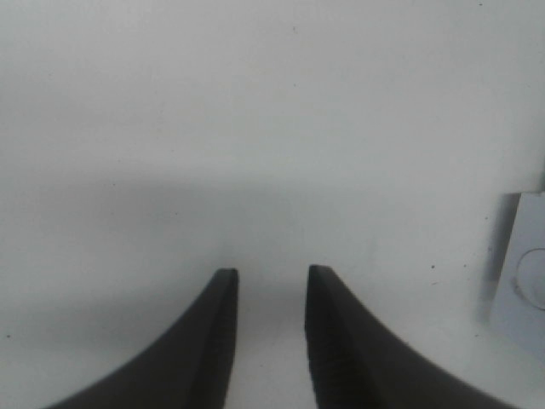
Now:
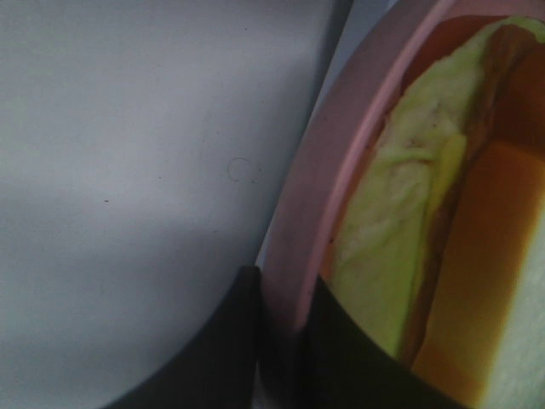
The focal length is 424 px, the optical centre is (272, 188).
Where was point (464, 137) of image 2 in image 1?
out of view
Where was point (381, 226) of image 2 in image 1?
out of view
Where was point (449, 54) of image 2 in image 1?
out of view
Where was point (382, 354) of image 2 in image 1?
on the gripper
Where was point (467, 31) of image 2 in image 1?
out of view
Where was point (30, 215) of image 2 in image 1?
[438, 21]
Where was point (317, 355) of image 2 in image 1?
on the gripper
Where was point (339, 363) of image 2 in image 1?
on the gripper
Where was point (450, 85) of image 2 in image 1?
out of view
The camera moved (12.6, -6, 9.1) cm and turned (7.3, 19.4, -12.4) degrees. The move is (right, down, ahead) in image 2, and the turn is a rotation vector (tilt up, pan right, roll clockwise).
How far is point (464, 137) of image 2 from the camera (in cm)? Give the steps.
Same point in image 1: out of view, so can't triangulate
Depth ≈ 11.9 cm
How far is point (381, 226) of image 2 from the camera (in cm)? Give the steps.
Same point in image 1: out of view, so can't triangulate
Depth ≈ 11.9 cm
